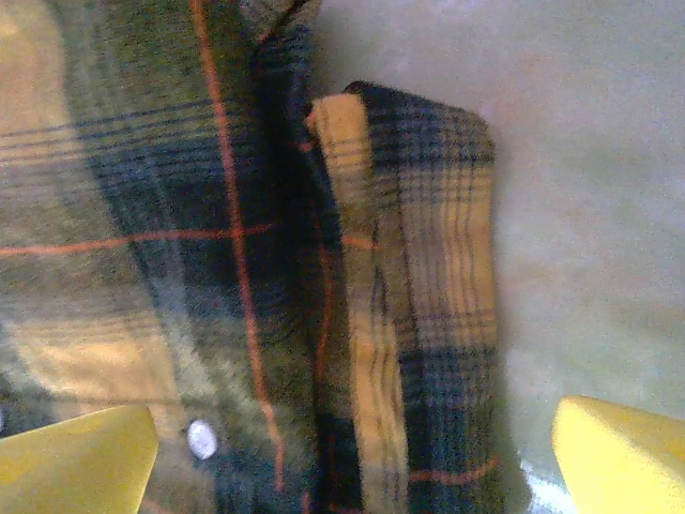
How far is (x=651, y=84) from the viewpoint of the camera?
10.0 cm

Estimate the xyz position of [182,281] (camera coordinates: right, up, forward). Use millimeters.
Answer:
(-47, -7, 120)

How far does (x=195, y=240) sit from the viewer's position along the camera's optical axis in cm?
11.4

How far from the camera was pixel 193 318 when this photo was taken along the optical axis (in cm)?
12.3

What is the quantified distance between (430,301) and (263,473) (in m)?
0.079

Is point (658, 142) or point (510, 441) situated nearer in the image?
point (658, 142)

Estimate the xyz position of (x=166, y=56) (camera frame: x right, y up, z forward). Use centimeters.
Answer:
(-4.3, 4.9, 10.0)

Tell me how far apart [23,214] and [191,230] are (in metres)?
0.052

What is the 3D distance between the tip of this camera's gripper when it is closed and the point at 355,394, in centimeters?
4.2

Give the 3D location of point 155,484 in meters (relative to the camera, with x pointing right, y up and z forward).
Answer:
(-0.071, -0.085, 0.154)

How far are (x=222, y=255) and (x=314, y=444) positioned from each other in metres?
0.066

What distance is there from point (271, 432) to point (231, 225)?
6.6 centimetres

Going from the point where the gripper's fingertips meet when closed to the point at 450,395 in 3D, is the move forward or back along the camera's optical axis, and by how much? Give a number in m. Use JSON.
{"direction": "forward", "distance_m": 0.027}

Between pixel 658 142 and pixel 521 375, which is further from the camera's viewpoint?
pixel 521 375

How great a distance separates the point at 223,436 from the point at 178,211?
0.249ft

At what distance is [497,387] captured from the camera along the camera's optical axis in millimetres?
130

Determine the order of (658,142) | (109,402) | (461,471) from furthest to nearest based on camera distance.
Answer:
1. (109,402)
2. (461,471)
3. (658,142)

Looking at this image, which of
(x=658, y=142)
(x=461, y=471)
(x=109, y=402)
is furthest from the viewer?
(x=109, y=402)

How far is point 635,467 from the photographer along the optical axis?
0.223ft

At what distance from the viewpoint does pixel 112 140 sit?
0.351 ft

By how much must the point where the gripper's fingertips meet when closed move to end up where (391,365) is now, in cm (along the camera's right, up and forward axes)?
(1.2, 0.4, 3.3)

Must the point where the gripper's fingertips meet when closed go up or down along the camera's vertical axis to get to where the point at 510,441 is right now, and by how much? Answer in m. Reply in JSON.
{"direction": "down", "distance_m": 0.022}

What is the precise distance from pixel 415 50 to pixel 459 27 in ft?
0.047

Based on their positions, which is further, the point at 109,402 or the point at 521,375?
the point at 109,402

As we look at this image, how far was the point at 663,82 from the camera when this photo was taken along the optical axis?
0.099 m

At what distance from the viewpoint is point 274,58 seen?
118 mm

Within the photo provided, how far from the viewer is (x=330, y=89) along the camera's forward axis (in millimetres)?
145
